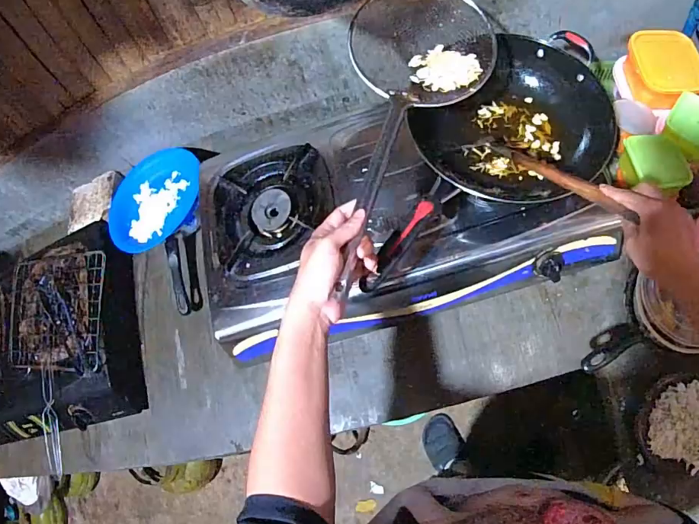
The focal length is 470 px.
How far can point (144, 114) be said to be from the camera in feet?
2.641

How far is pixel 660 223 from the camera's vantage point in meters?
0.393

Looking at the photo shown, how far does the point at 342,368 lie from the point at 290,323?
1.180ft

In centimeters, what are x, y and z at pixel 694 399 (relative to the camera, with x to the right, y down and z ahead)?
(56.5, 23.8, 60.7)

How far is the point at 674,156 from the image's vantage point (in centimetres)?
63.4

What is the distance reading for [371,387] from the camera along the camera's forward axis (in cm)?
77.4

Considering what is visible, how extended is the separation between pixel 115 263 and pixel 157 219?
0.198 meters

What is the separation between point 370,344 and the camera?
31.37 inches

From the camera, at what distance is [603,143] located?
594mm

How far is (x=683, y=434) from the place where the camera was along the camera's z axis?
60.1 centimetres

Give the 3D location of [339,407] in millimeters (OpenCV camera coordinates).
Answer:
(-26, 244, 777)

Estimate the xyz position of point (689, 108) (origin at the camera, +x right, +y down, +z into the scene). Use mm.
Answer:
(583, -291, 641)

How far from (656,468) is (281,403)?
0.627 meters

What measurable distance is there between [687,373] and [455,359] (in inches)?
16.05

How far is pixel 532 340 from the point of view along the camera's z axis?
0.737 meters

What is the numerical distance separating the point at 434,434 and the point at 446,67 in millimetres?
1063

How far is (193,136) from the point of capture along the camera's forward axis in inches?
35.38
